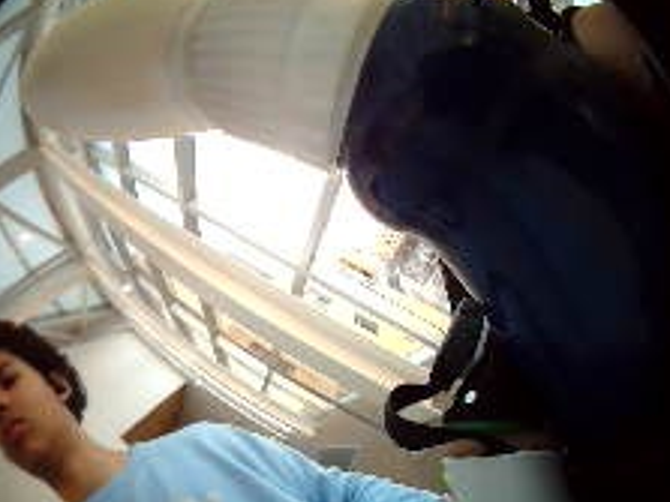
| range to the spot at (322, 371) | 1.23 meters |
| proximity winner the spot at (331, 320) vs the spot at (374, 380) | the spot at (374, 380) |
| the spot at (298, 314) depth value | 1.37 meters |
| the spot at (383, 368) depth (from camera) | 1.25 meters |
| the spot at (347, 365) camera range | 1.17 meters |
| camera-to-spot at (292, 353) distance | 1.27 meters |
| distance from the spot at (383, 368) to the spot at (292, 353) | 0.54 meters |
